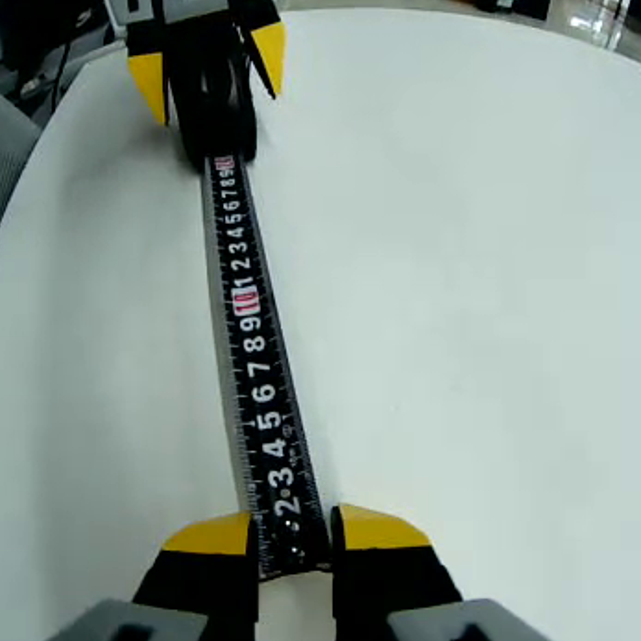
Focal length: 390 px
Q1. Is the breadth of the tape measure at (268, 442) smaller than 0.042m? Reply YES or NO.
A1. YES

Q2. What's the distance from my viewpoint to the tape measure at (268, 442)? Roughly is fine.
A2. Roughly 0.13m

